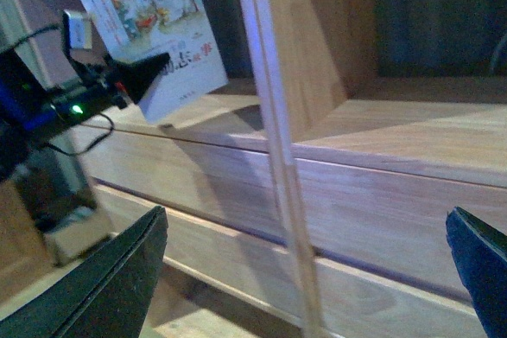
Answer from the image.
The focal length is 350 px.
Looking down the gripper's axis, the fingertips are behind the white book by 38.3 cm.
For the arm to point straight at the white book, its up/down shift in the gripper's own frame is 0.4 cm up.
Centering the tool tip on the white book calls for a sideways translation of 16.8 cm left.
